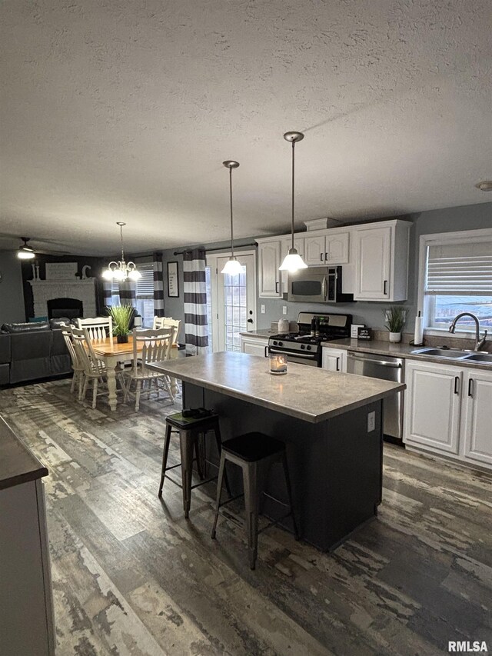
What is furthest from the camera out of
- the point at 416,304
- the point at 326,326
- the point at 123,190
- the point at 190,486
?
the point at 326,326

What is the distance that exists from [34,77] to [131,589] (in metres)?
2.34

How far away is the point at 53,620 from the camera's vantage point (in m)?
1.38

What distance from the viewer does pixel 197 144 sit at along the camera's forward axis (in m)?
2.21

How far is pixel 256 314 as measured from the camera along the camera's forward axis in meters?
5.79

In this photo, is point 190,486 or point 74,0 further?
point 190,486

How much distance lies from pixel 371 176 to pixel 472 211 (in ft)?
4.69

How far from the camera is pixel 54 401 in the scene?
493 cm

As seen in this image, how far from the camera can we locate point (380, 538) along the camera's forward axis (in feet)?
7.45

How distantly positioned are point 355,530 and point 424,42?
2439 mm

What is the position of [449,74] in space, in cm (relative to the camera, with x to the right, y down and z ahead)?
(78, -97, 147)

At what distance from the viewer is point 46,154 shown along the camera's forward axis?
2.37m

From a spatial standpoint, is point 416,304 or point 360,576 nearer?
point 360,576

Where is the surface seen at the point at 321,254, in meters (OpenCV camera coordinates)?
(0.87, -0.85, 4.39)

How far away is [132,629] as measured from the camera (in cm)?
168

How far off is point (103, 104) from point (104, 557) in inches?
91.6

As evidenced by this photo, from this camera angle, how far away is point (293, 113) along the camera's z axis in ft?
5.93

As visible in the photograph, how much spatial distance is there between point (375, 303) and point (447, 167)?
6.33ft

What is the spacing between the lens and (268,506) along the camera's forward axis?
2488 mm

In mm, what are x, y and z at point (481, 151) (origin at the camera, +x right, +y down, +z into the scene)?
(1385, -1040, 2244)

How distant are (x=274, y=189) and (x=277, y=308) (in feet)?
8.24

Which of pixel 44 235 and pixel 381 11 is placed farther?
pixel 44 235

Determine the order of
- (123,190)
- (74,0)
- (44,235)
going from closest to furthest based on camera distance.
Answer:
(74,0)
(123,190)
(44,235)
